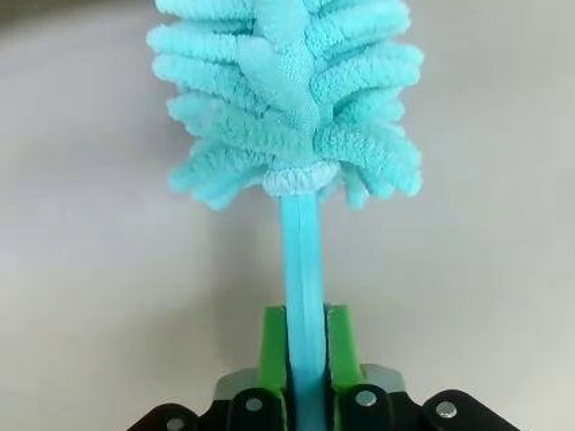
1. Which sits in front relative to the camera, the surface at column 138, row 38 or the teal fluffy duster near column 290, row 55?
1: the surface at column 138, row 38
2: the teal fluffy duster near column 290, row 55
2
2. How far into the scene is the surface at column 370, row 299, counting from the camera?
1: 13.8 centimetres
2: 9.0 centimetres
3: 21.2 centimetres
3
3. Which is closer: the surface at column 455, row 271, the surface at column 326, row 63?
1: the surface at column 455, row 271
2: the surface at column 326, row 63
2
